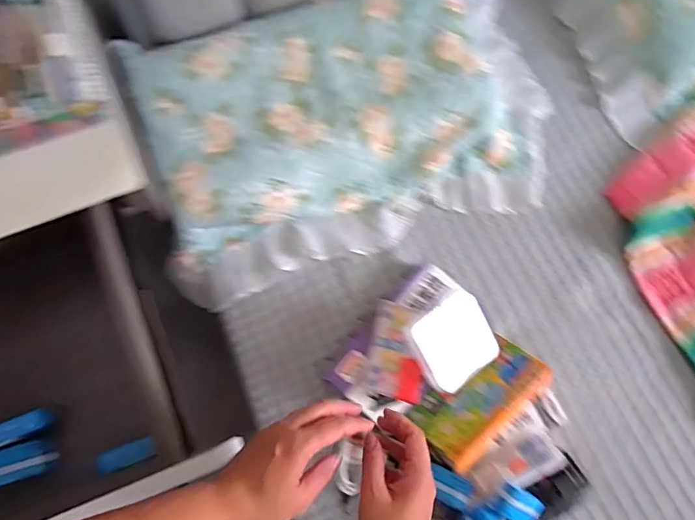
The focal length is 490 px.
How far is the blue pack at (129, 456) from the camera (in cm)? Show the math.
Edge pixels: (96, 468), (155, 445)
Actual size ≈ 7.2 cm
Size in pixels = √((155 - 96)² + (468 - 445)²) = 63 px
Distance = focal length × actual size / size in pixels = 490 × 7.2 / 63 = 56.0 cm
